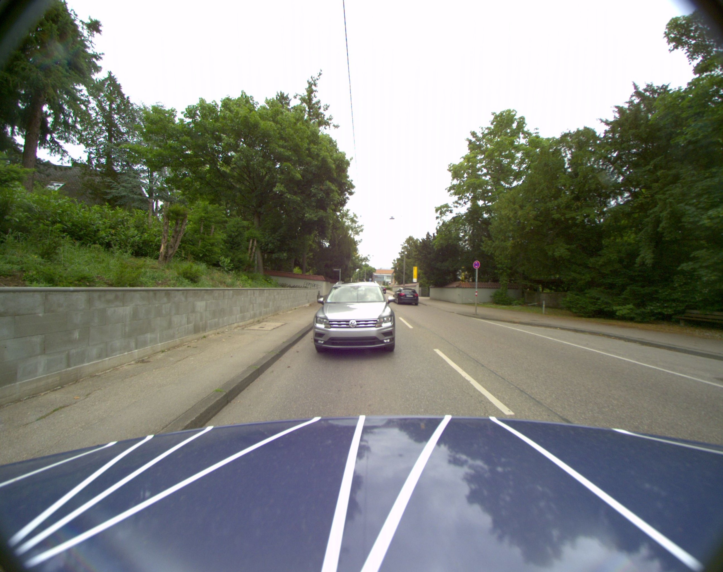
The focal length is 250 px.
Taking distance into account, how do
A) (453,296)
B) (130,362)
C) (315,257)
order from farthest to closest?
1. (315,257)
2. (453,296)
3. (130,362)

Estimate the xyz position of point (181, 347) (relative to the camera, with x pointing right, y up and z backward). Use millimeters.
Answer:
(-3907, -1249, -5456)

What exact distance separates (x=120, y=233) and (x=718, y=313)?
69.7ft

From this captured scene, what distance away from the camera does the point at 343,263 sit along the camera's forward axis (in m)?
25.4

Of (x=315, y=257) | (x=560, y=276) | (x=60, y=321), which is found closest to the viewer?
(x=60, y=321)

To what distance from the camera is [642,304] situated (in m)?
12.3

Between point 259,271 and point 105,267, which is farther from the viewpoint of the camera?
point 259,271

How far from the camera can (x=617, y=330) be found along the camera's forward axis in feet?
32.7

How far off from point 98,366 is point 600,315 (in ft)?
61.7

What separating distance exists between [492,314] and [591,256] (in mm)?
5635

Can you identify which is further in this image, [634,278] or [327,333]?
[634,278]

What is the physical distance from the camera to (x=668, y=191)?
29.8 ft

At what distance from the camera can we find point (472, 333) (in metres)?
8.79

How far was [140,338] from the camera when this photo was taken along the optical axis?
4.45 metres

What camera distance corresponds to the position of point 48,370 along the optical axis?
3.17 m

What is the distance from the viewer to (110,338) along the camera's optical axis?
3.91m

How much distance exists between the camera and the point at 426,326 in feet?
33.1

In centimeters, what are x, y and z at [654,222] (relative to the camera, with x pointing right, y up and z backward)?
(1053, 241, -917)

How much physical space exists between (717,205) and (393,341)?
454 inches

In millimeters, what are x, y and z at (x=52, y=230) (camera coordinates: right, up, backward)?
(-7649, 1447, -6260)

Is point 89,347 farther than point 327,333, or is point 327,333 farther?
point 327,333

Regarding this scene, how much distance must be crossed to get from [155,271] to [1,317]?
618cm

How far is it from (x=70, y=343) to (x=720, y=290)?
17.8 meters
